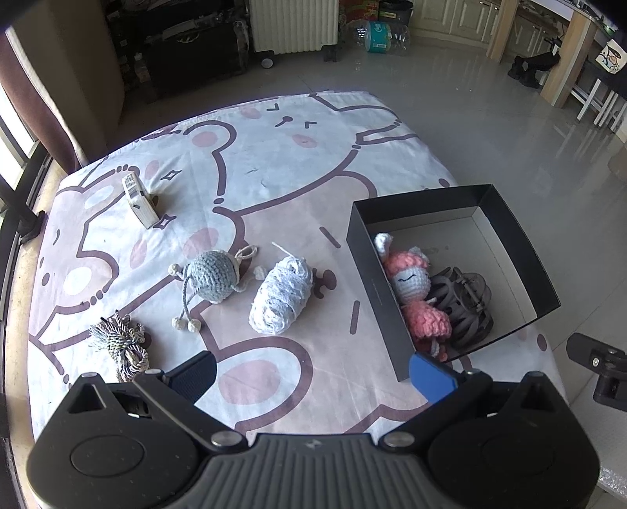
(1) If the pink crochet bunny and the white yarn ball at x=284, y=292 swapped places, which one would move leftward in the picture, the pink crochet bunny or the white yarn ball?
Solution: the pink crochet bunny
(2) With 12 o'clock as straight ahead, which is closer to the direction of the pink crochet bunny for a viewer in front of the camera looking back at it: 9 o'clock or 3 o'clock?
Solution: 9 o'clock
